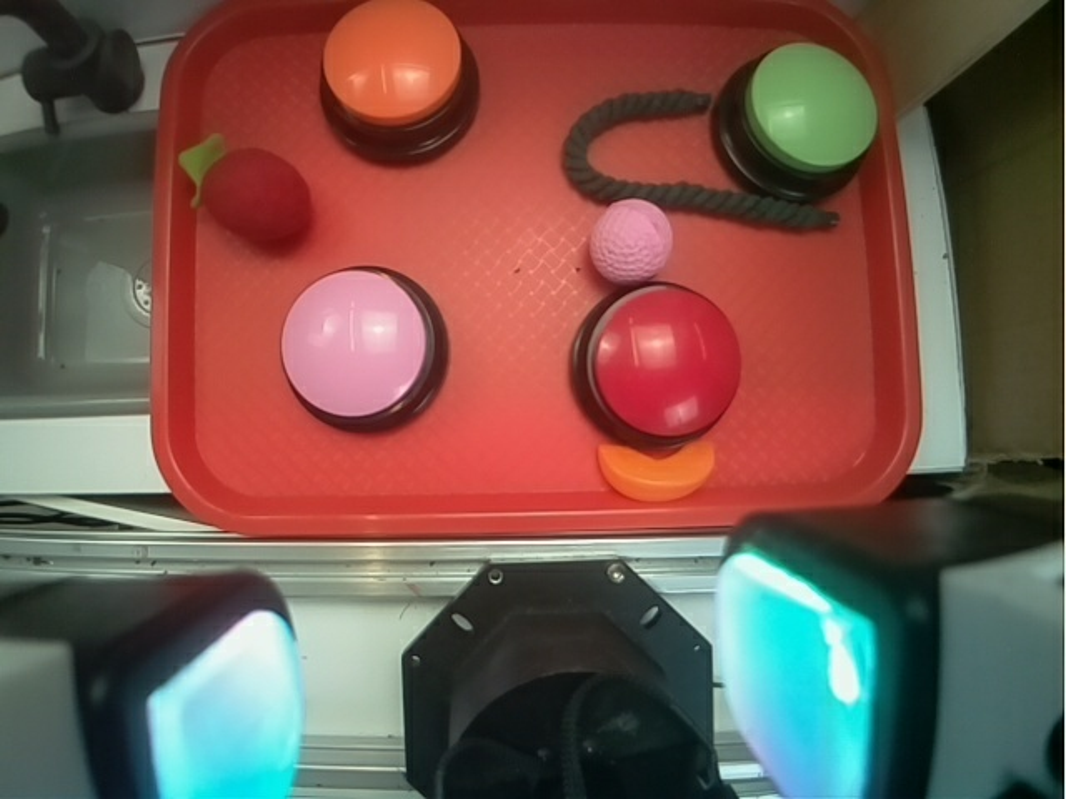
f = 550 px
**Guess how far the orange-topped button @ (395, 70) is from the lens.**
Approximately 26.3 centimetres

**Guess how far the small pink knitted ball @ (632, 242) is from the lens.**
Approximately 25.7 centimetres

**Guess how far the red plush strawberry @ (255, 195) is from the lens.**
Approximately 26.3 centimetres

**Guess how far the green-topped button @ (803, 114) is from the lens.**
Approximately 26.4 centimetres

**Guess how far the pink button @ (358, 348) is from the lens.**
Approximately 25.9 centimetres

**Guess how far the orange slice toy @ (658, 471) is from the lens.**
Approximately 27.8 centimetres

